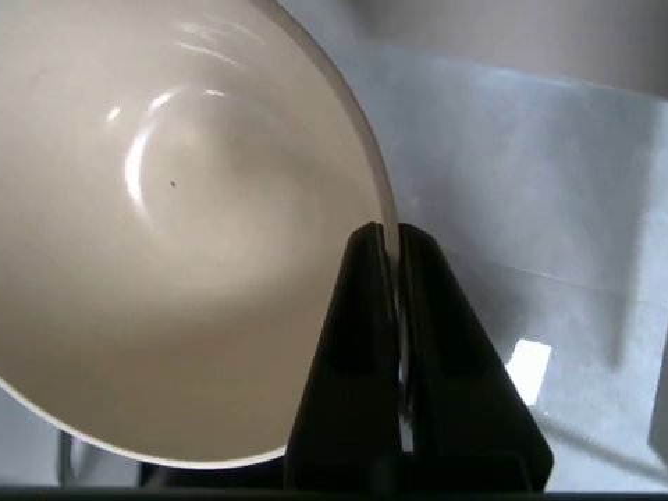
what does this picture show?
a close-up of a black gripper holding a shiny cream bowl by its edge over a grey surface.

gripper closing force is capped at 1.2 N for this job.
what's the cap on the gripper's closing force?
1.2 N

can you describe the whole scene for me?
a black two-fingered gripper is pinching the rim of a cream-colored bowl, which fills the left side of the view. the bowl looks empty apart from a tiny dark speck and some shiny reflections. behind it is a smooth grey surface with a bright patch of reflected light.

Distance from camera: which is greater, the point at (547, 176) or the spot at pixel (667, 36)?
The point at (547, 176).

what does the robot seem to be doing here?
it seems to be picking up or moving a bowl by its rim.

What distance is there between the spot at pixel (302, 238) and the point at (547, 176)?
Around 54.1cm.

